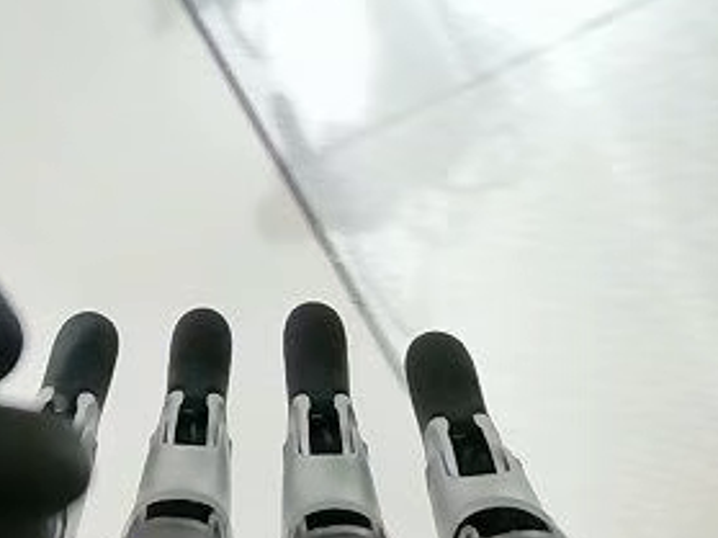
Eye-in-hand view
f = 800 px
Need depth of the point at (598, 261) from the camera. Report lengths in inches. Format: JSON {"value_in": 28.7}
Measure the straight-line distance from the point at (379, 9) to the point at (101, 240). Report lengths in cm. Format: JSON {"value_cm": 39.6}
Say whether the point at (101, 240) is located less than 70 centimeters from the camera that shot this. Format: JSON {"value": true}
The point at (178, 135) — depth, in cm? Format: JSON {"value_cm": 44.6}
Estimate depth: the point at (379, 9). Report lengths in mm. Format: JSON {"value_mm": 638}
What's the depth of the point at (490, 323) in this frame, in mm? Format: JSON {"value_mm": 754}
